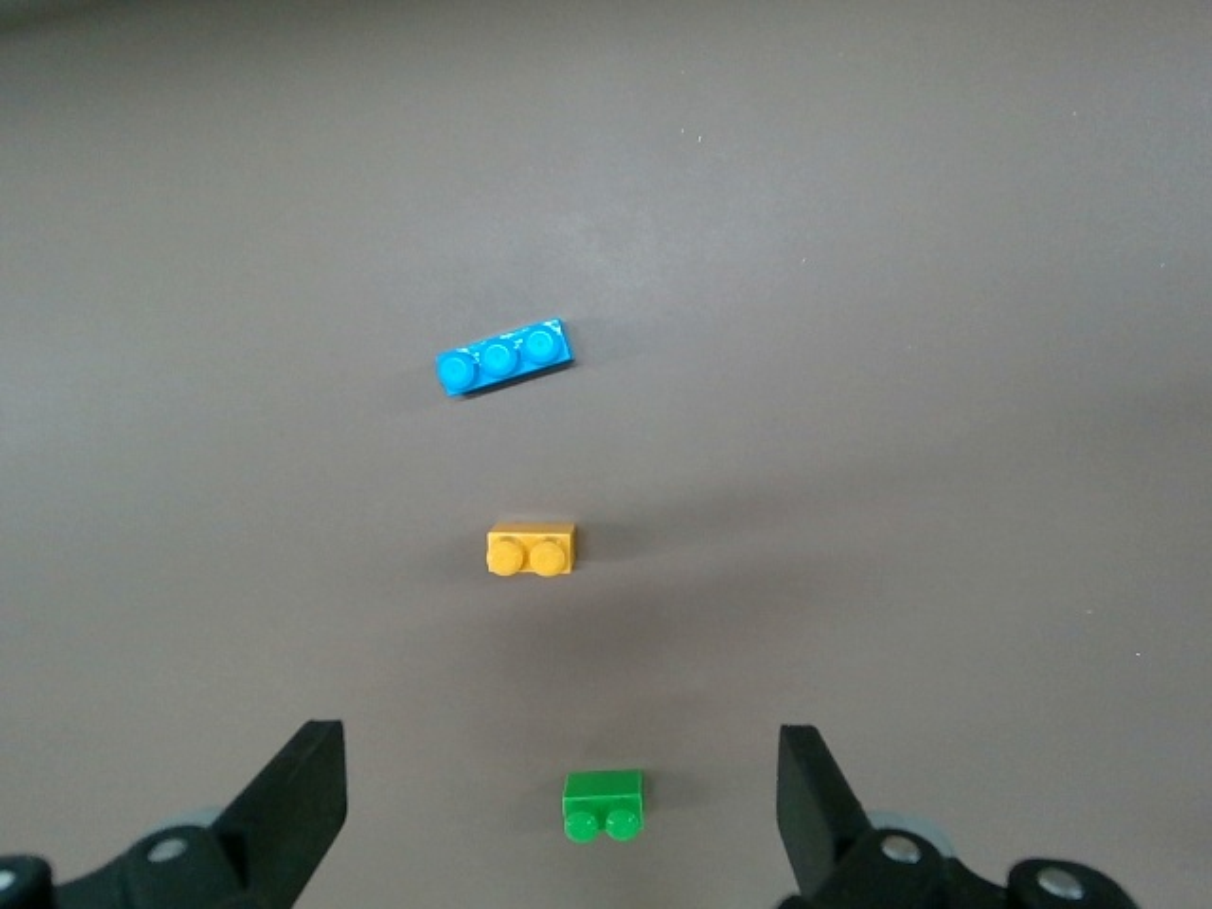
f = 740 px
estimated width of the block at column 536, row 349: 36 millimeters
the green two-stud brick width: 62 millimeters
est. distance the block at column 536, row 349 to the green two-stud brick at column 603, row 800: 354 millimeters
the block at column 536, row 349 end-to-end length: 94 millimeters
